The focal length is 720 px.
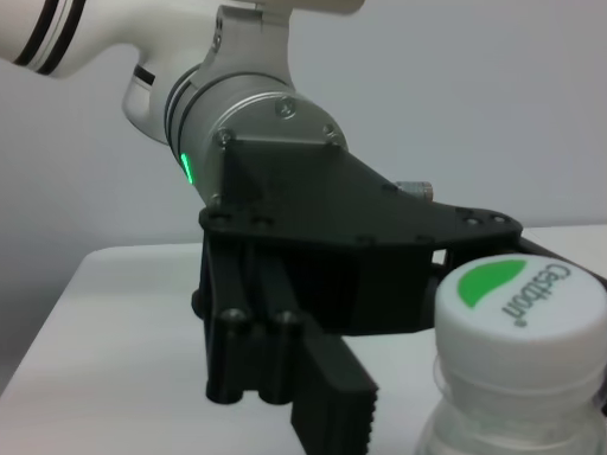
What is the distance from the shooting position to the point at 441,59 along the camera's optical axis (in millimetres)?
702

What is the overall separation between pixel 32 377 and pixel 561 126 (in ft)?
1.790

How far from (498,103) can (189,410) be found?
43.9 centimetres

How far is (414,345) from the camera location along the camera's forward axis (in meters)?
0.549

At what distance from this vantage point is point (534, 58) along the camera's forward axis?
2.314 ft

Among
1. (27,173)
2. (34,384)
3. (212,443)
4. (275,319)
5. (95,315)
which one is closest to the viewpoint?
(275,319)

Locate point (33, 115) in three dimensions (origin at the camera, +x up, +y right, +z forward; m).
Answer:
(0.108, -0.259, 0.706)

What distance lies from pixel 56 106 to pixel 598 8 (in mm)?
532

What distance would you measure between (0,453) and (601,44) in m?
0.627

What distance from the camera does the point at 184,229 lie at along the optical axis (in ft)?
2.488

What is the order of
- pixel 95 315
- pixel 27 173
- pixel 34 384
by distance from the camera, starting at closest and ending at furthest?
pixel 34 384, pixel 95 315, pixel 27 173

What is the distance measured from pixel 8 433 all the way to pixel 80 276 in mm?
239

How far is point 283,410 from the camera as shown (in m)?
0.479

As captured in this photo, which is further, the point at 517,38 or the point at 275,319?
the point at 517,38

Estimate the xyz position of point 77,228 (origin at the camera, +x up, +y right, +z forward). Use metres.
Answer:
(0.000, -0.232, 0.752)

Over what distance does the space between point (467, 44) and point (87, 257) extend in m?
0.434

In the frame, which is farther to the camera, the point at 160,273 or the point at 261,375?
the point at 160,273

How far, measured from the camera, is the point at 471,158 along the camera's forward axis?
74.3cm

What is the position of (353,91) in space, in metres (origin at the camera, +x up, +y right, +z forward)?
(0.136, 0.050, 0.712)

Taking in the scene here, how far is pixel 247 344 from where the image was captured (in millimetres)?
157

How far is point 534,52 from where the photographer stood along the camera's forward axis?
2.305 feet

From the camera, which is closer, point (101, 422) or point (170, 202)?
point (101, 422)

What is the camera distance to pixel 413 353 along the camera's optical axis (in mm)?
539
